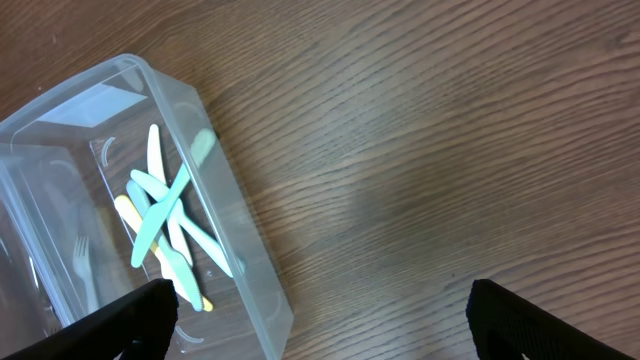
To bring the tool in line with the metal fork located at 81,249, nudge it left.
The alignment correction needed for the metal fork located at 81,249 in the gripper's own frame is 27.4 centimeters left and 15.8 centimeters down.
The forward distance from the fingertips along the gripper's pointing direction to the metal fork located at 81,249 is 23.1 centimeters.
